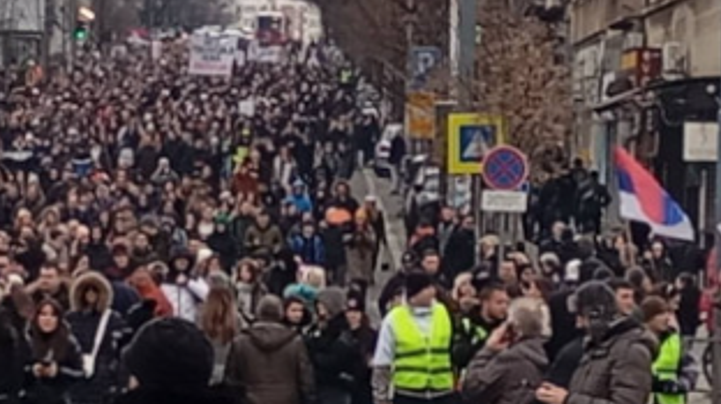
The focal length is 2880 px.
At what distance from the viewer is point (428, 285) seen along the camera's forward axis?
18221 mm

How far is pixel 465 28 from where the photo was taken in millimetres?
33743

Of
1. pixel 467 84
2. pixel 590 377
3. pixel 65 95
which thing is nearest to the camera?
pixel 590 377

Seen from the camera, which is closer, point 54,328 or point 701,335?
point 54,328

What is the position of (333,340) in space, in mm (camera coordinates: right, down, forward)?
(-174, 909, 18867)

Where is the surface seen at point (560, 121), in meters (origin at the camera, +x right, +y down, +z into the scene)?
(3.38, -1.37, 48.82)

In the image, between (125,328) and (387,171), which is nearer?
(125,328)

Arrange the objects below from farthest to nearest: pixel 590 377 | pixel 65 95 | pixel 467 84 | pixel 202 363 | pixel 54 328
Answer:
pixel 65 95, pixel 467 84, pixel 54 328, pixel 590 377, pixel 202 363

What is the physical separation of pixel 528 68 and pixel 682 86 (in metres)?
2.69

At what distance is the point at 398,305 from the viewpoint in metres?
18.5

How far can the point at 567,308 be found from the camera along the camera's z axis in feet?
58.9

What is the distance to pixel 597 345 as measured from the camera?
12491mm

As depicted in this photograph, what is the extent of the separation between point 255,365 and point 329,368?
1.69 m

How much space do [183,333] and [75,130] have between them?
6163 centimetres

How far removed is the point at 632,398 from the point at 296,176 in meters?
42.1

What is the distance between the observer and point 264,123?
71.8 metres

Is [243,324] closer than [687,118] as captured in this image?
Yes

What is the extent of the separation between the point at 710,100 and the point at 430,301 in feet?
84.0

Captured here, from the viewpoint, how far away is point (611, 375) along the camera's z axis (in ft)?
40.9

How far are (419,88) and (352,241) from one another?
18.4ft

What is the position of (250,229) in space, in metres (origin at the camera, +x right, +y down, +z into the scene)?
(-1.46, 0.37, 38.35)

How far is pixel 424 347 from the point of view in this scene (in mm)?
17703

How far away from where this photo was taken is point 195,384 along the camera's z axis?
755cm
